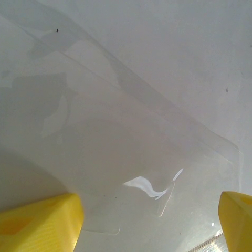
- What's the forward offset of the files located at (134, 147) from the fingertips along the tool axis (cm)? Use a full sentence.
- In the gripper's forward direction, the gap from the tips to the files located at (134, 147) measures 2.0 centimetres.
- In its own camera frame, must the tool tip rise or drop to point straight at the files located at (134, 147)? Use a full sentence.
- The gripper, to aim squarely at the files located at (134, 147), must move in the image up.
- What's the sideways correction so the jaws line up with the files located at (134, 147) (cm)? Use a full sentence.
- Seen from the wrist camera, the files located at (134, 147) is offset from the fingertips by 0.7 centimetres left.
